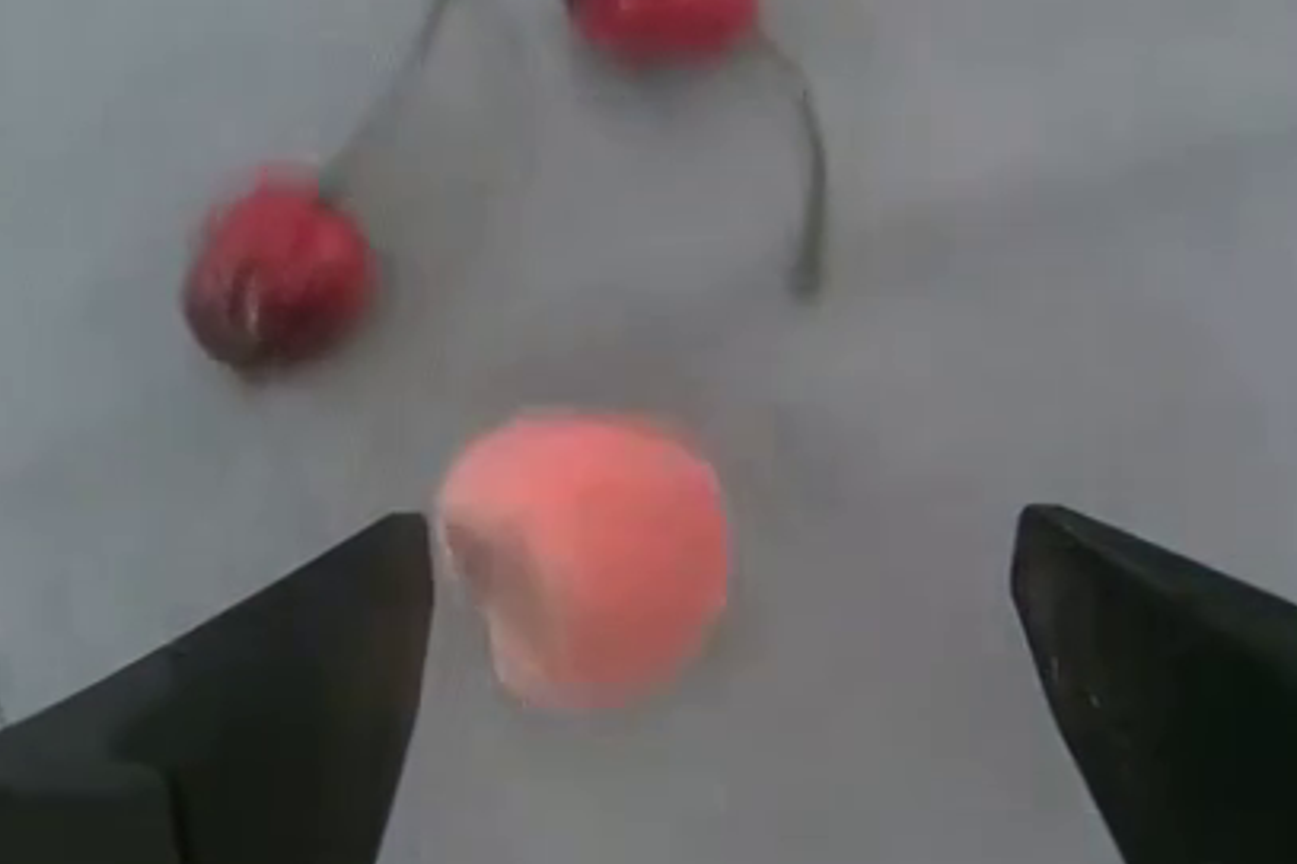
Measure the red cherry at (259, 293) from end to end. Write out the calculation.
Physical span ≈ 2.3 cm
Opposite edges: (203, 346), (344, 213)
Span in the image = √((344 - 203)² + (346 - 213)²) = 194 px
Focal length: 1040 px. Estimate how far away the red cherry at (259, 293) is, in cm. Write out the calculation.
Distance from the camera = focal length × physical span / span in the image = 1040 × 2.3 / 194 = 12.3 cm
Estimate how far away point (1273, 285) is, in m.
0.124
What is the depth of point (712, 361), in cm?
12.8
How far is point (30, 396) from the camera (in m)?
0.134
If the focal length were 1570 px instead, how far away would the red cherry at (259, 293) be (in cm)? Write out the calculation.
Distance from the camera = focal length × physical span / span in the image = 1570 × 2.3 / 194 = 18.6 cm
